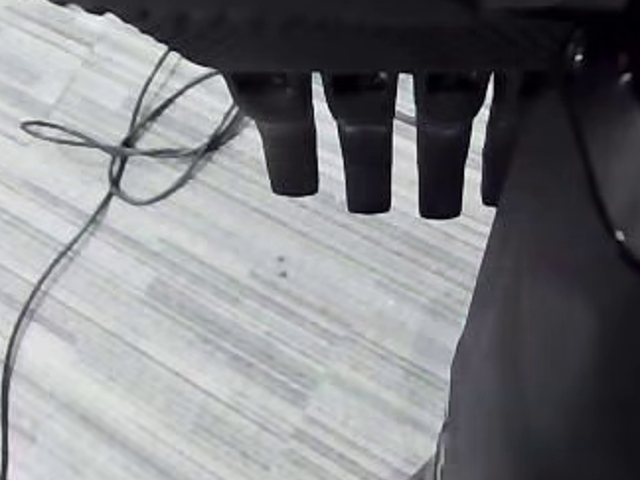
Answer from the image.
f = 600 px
Taking depth into account, what's the distance between pixel (605, 356) and pixel (554, 38) (m)?
roughly 0.04 metres
Between pixel (127, 309) and pixel (605, 356), which is nearer the lens?
pixel (605, 356)
Is pixel (301, 220) less than 0.3 metres from the camera? Return a boolean.
false
For pixel (22, 200) and pixel (554, 38), how much farther from the camera is the first (m)?
roughly 0.80 metres
Pixel (236, 400) is how far from the camera (m)?
roughly 0.69 metres
What's the camera's distance to pixel (413, 253) (m)?
roughly 0.67 metres
How distant is pixel (22, 200) from pixel (301, 220) (m)?
roughly 0.37 metres
Tell me how far it is between pixel (413, 253) and pixel (127, 309). Report lengths in m.
roughly 0.34 metres
